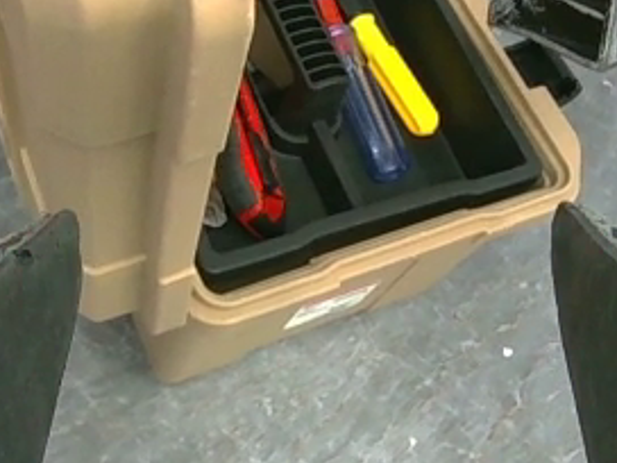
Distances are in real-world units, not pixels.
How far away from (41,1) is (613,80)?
0.69 metres

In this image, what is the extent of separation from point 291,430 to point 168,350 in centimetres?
11.3

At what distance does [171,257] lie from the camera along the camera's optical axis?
0.29m

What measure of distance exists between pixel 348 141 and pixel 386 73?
0.166 ft

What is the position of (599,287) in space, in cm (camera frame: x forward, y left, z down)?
(12.4, -4.0, 0.8)

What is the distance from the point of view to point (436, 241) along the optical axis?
0.44m

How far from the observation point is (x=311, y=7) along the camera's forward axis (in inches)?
18.61

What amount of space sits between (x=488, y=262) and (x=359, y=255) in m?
0.26

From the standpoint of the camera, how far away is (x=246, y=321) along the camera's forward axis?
0.40 m

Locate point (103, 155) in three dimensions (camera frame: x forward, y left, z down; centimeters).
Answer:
(22.8, 5.2, -2.0)

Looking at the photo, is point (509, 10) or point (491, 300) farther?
point (491, 300)

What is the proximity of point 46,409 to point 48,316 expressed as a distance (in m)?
0.01

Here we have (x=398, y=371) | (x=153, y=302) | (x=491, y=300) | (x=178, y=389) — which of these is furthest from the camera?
(x=491, y=300)

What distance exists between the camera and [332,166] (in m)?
0.48

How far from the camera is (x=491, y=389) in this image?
60.8cm

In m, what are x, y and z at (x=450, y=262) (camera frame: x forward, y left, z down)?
(0.541, -0.085, 0.017)

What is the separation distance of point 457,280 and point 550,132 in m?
0.18

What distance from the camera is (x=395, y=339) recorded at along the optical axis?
604mm

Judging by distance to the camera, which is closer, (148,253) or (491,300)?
(148,253)

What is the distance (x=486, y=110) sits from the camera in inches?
19.65

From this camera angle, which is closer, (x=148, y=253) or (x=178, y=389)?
(x=148, y=253)

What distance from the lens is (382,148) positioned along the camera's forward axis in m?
0.50

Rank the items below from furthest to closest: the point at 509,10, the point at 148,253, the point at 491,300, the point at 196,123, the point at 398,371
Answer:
the point at 491,300 > the point at 398,371 > the point at 509,10 > the point at 148,253 > the point at 196,123
